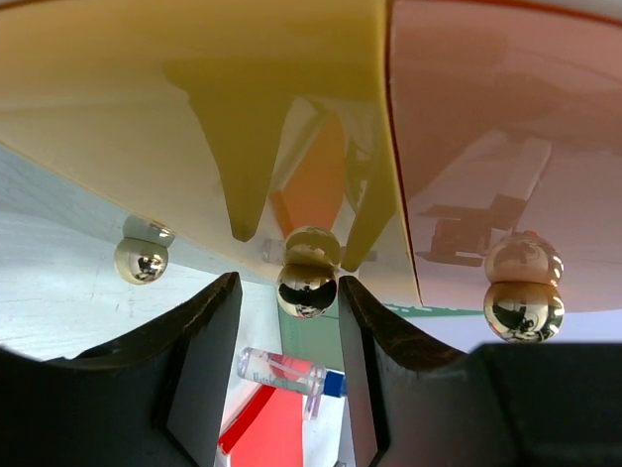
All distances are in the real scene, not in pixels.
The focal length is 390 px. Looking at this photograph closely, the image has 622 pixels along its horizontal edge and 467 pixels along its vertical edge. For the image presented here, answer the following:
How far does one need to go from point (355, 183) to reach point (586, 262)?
7.3 cm

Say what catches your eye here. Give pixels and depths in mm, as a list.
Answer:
- gold knob (307,290): 136 mm

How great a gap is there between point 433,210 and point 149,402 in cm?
6.7

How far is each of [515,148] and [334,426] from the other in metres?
0.878

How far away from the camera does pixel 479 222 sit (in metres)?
0.090

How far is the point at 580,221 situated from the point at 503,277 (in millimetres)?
43

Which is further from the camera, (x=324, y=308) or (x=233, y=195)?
(x=324, y=308)

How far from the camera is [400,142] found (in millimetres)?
64

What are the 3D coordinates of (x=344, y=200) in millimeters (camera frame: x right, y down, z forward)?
(7, -7, 88)

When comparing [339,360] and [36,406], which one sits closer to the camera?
[36,406]

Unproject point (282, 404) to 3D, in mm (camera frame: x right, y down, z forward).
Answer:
(-36, 220, 497)

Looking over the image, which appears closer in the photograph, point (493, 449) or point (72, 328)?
point (493, 449)

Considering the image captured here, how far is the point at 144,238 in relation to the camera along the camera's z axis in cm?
16.3

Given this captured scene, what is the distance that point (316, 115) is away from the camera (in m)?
0.061

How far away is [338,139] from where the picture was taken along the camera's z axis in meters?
0.066

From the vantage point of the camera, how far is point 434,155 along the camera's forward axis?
0.066 meters

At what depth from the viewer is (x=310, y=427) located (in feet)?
2.150

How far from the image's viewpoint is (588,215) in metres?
0.080
